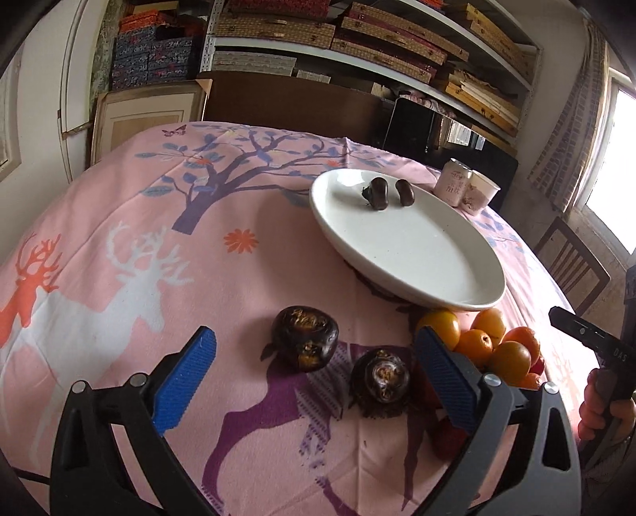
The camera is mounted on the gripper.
How far is the spot at pixel column 234, row 322 from where the picture was taken?
1. 107 mm
2. 157 mm
Answer:
2
Quick one: depth of the spot at pixel column 182, row 314?
1. 249 mm
2. 149 mm
Answer:
2
Tell me if the spot at pixel column 233, row 118 is nearer to the camera than 2000 mm.
1. No
2. Yes
Answer:
2
From this vantage point, how far off is the spot at pixel column 276, row 145?
1. 840 mm
2. 1628 mm
3. 224 mm
4. 433 mm
Answer:
4
Could you estimate how far the spot at pixel column 303, row 446 is from the camera?
1. 264 mm
2. 107 mm
3. 168 mm
4. 68 mm
Answer:
2
How far are the spot at pixel column 276, row 145 and the spot at pixel column 161, row 368 from each other?
1. 103 mm
2. 449 mm
3. 215 mm
4. 49 mm
Answer:
2
